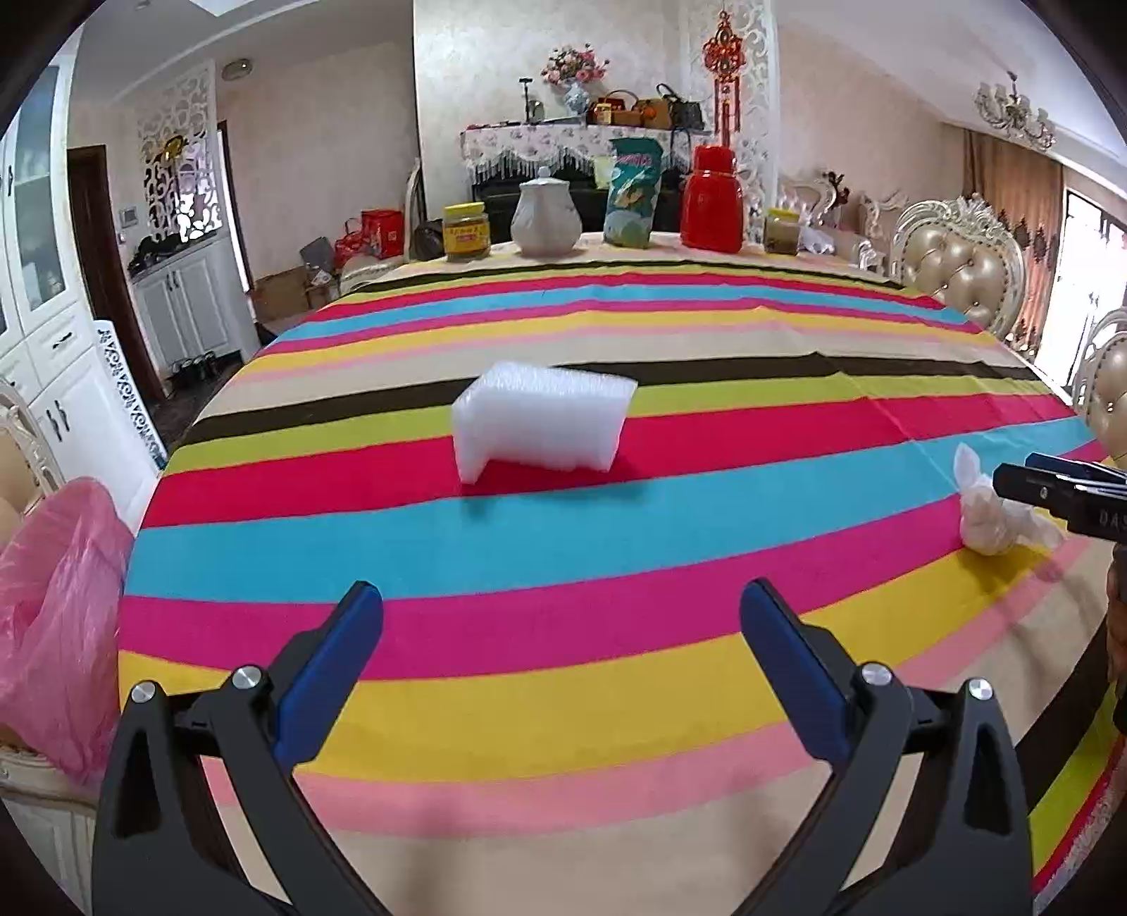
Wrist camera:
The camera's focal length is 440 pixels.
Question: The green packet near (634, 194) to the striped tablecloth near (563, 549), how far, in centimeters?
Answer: 76.7 cm

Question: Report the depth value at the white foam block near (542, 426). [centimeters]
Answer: 23.6 cm

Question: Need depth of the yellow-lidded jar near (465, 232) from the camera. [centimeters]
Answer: 70.1 cm

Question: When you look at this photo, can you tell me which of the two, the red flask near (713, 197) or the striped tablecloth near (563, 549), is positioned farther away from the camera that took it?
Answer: The red flask

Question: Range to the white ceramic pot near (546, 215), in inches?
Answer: 26.0 in

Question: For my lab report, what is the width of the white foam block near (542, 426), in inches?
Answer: 2.3 in

